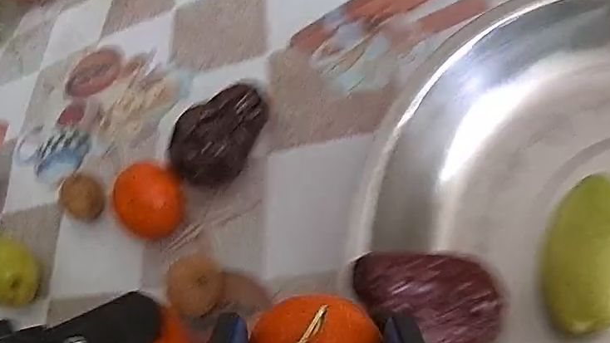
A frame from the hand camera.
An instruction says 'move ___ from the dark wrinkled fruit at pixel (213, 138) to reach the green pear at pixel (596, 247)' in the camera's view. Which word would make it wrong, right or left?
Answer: left
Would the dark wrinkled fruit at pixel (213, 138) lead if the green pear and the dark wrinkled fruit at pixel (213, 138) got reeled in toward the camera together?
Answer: no
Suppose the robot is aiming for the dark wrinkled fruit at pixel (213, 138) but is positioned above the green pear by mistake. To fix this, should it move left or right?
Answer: left
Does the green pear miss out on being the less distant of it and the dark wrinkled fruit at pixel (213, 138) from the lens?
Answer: no
